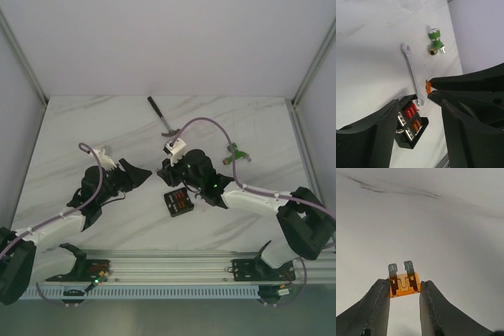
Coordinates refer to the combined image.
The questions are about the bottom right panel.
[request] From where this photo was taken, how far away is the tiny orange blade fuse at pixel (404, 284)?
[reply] about 146 mm
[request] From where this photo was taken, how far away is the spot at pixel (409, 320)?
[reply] about 260 mm
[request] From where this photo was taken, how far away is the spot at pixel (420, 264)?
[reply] about 277 mm
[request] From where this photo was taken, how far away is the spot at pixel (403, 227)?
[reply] about 292 mm
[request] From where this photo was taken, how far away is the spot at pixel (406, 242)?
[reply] about 286 mm
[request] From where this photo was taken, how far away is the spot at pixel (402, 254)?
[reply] about 282 mm
